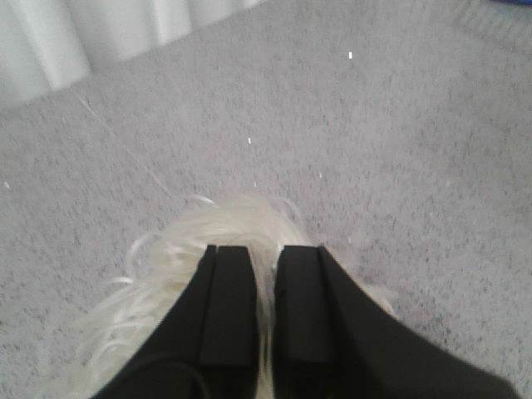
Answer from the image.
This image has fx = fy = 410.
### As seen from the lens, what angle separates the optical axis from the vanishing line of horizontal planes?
roughly 52 deg

